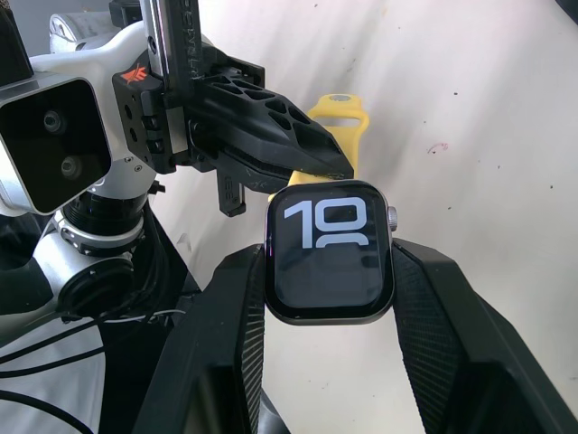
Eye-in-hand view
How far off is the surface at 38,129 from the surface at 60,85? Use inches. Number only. 0.7
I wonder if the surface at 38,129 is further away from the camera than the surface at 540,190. No.
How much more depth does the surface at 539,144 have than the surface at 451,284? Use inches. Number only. 3.7
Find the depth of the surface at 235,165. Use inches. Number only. 5.6
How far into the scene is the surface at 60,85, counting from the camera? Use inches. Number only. 4.9
